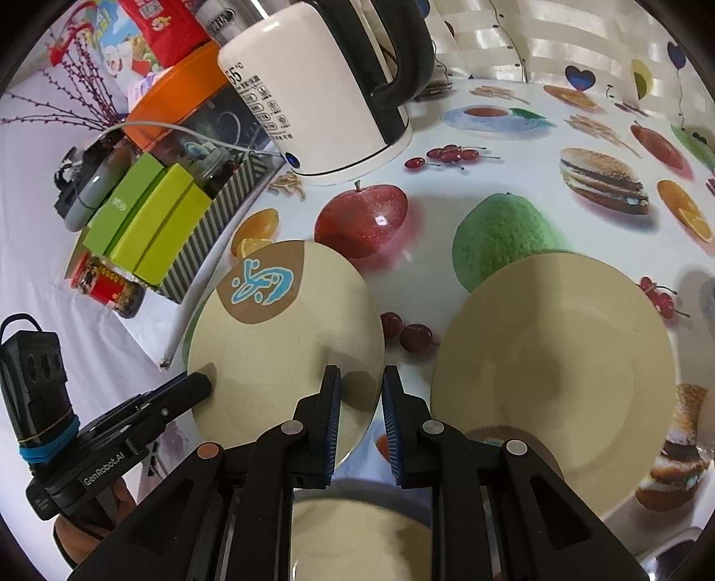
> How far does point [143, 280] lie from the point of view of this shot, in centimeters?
29.8 centimeters
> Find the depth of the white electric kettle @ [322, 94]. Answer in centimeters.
17.3 centimeters
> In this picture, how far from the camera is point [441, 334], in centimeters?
15.6 centimeters
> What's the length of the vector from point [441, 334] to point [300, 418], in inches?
4.0 inches
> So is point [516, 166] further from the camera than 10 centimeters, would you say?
yes
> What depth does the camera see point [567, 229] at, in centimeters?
14.6 centimeters
